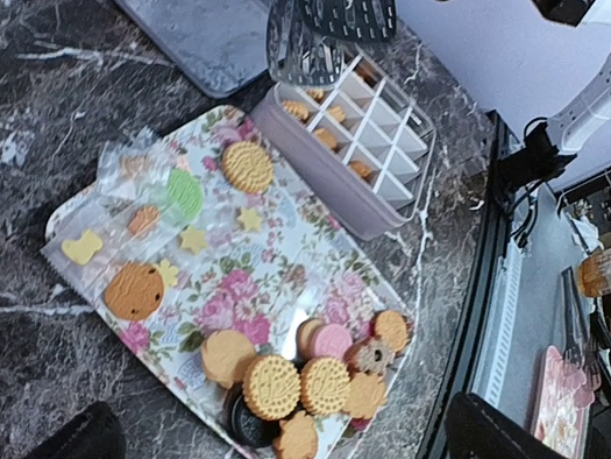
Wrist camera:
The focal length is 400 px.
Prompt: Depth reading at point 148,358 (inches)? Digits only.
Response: 9.5

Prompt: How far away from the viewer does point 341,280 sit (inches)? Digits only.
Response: 14.8

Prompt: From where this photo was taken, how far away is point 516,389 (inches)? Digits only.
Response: 19.5

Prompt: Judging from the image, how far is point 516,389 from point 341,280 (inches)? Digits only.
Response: 13.8

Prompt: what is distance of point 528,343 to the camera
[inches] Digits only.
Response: 22.0

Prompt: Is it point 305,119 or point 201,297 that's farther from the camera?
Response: point 305,119

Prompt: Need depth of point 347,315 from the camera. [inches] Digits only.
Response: 14.3

